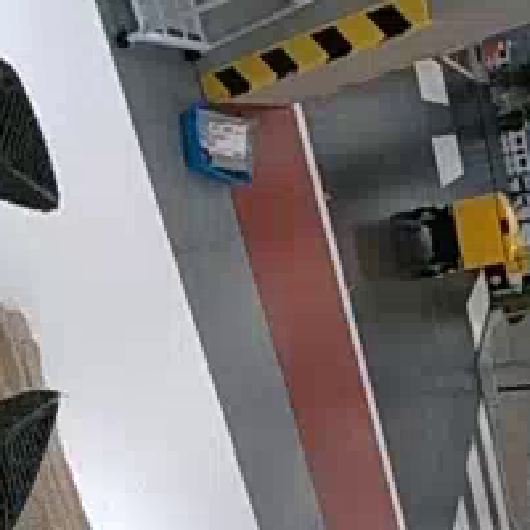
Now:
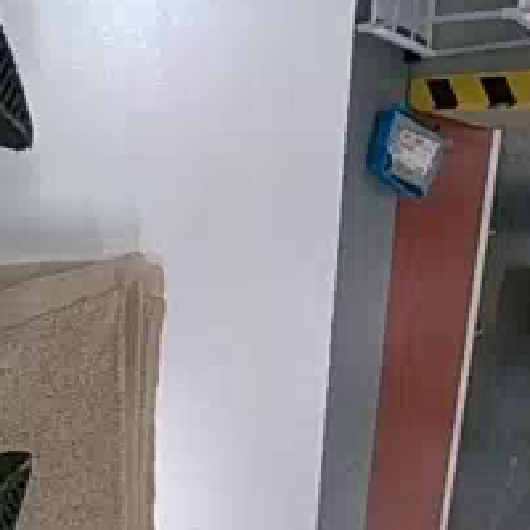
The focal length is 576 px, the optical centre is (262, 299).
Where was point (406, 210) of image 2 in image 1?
[241, 196]
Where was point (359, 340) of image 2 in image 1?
[244, 332]
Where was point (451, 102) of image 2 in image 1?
[244, 86]
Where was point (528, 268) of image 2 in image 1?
[372, 222]
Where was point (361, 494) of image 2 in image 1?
[303, 477]
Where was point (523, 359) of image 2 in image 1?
[398, 302]
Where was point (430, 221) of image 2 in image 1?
[268, 202]
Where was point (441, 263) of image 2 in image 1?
[292, 238]
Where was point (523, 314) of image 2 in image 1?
[382, 262]
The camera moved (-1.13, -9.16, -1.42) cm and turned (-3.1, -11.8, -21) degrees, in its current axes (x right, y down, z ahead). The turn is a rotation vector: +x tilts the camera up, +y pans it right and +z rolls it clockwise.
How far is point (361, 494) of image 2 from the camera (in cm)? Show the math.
Match in image 1: (303, 477)
Lens distortion: small
Without the rotation = (303, 477) rotated by (3.1, 11.8, 21) degrees = (359, 472)
Shift in y = 472 - 494 = -22 px
Pixels from centre = 472 - 299 = 173 px
Depth = (focal length · move down - pixels from centre · move ahead) / shift = (576 · (-9.16) - 173 · (-1.42)) / (-22) = (-5276.16 - (-245.66)) / (-22) = -5030.5 / (-22) = 228.7 cm
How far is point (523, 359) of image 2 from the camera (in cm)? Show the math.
Match in image 1: (398, 302)
Lens distortion: small
Without the rotation = (398, 302) rotated by (3.1, 11.8, 21) degrees = (523, 345)
Shift in y = 345 - 359 = -14 px
Pixels from centre = 345 - 299 = 46 px
Depth = (focal length · move down - pixels from centre · move ahead) / shift = (576 · (-9.16) - 46 · (-1.42)) / (-14) = (-5276.16 - (-65.32)) / (-14) = -5210.84 / (-14) = 372.2 cm
